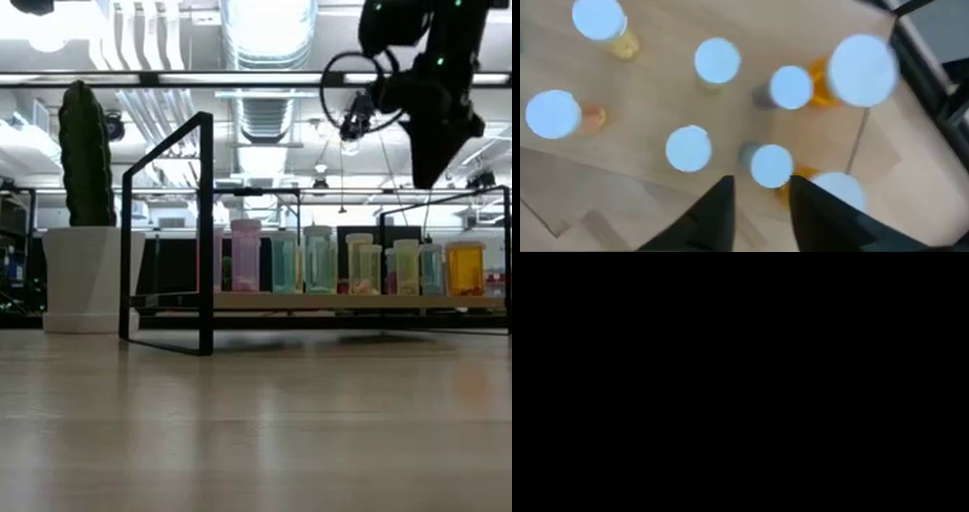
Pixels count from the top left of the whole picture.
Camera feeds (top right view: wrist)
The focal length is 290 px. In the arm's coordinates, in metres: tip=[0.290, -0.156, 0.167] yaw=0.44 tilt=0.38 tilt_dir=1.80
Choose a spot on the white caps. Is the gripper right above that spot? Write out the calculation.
White caps: at (769, 165)
Where the gripper would land: (748, 173)
Gap right in the picture ~ 0.013 m
Gap up in the picture ~ 0.004 m
Picture right, in the arm's axes = (cos(yaw), sin(yaw)) = (cos(0.44), sin(0.44)) = (0.905, 0.426)
Picture up, in the arm's axes = (-sin(yaw), cos(yaw)) = (-0.426, 0.905)
Move = gap right * picture right + gap up * picture up = 0.013 * (0.905, 0.426) + 0.004 * (-0.426, 0.905) = (0.010, 0.009) m
New position = tip + move = (0.290, -0.156) + (0.010, 0.009) = (0.300, -0.147) m
Length of the move = sqrt(0.010**2 + 0.009**2) = 0.013 m
Lined up (within 0.02 m)? 0.013 < 0.02, so yes
